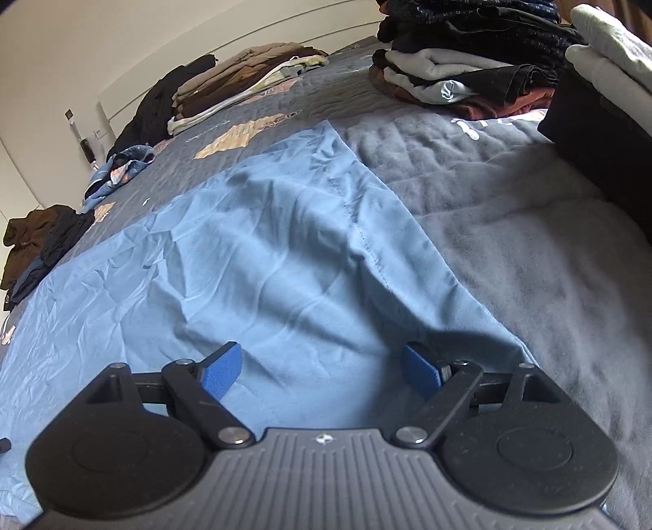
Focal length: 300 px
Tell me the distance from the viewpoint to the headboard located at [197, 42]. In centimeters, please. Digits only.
114.6
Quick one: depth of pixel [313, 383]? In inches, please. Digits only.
5.7
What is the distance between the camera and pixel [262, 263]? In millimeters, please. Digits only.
225
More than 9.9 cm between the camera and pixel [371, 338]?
yes
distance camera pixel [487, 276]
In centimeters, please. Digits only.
14.8
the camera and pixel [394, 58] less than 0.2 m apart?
no
